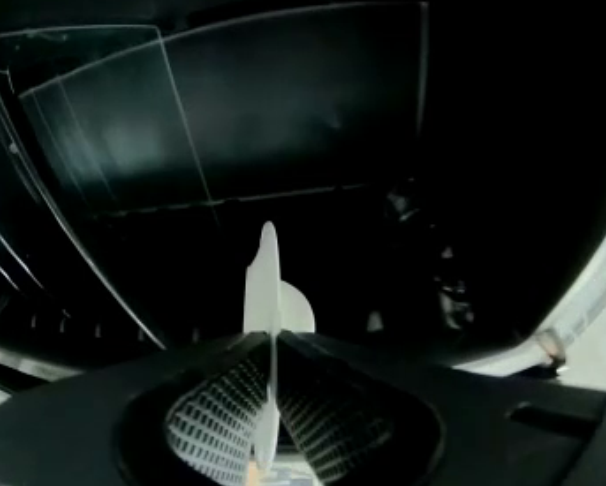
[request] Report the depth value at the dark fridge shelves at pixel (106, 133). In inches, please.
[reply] Maybe 12.6 inches.
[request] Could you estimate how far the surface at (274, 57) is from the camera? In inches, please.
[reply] Roughly 10.9 inches from the viewpoint.
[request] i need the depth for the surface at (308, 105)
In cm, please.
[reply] That's 32.1 centimeters.
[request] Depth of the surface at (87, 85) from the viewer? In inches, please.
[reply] That's 10.5 inches.
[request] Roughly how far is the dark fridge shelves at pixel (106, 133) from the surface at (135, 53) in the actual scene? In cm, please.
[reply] Around 13.7 centimeters, point to point.
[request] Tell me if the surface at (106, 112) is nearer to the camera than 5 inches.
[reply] No
